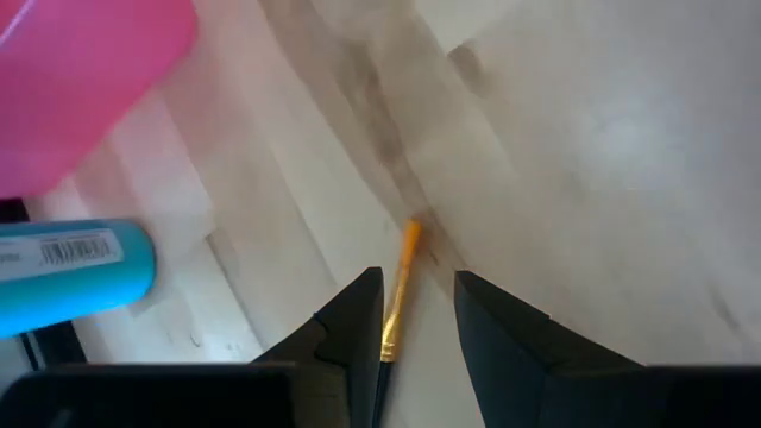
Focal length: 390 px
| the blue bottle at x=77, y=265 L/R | Left |
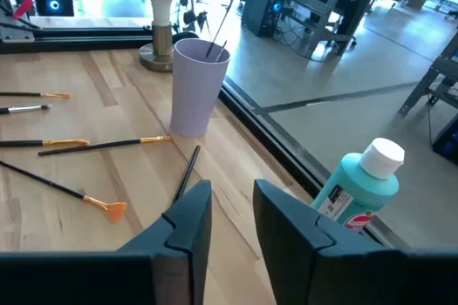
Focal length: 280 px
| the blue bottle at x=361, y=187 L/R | Right |
